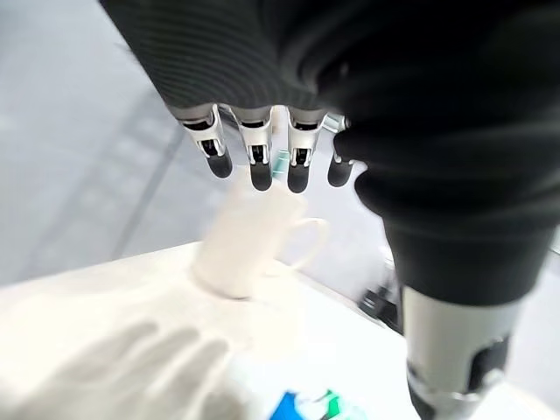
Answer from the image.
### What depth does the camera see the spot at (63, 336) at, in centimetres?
It's roughly 15.3 cm from the lens.

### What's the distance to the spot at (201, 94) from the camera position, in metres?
It's 0.085 m away.

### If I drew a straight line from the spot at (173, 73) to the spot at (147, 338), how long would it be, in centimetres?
About 12.9 cm, straight-line.

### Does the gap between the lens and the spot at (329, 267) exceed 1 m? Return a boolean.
False

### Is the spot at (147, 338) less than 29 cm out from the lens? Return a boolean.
True

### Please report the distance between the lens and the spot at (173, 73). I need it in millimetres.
The spot at (173, 73) sits about 74 mm away.

